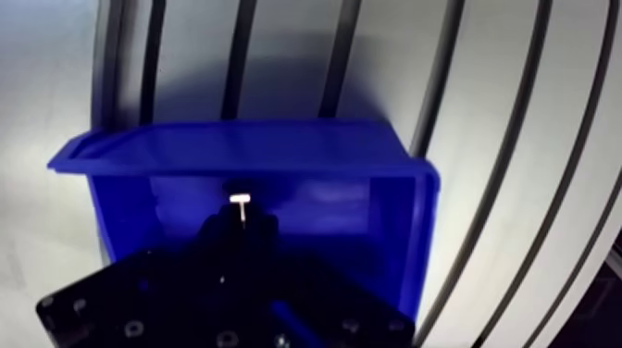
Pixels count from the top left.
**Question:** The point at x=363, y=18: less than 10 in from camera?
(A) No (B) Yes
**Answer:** (B) Yes

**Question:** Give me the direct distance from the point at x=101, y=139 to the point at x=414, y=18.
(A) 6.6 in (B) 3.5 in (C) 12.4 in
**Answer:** (A) 6.6 in

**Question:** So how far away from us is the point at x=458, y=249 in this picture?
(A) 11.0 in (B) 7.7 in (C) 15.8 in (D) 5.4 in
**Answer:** (B) 7.7 in

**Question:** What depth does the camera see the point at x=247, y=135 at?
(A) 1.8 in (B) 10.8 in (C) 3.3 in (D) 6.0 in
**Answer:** (D) 6.0 in

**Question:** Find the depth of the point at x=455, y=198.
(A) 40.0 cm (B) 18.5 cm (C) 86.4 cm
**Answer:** (B) 18.5 cm

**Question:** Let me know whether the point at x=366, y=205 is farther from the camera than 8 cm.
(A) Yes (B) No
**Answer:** (A) Yes

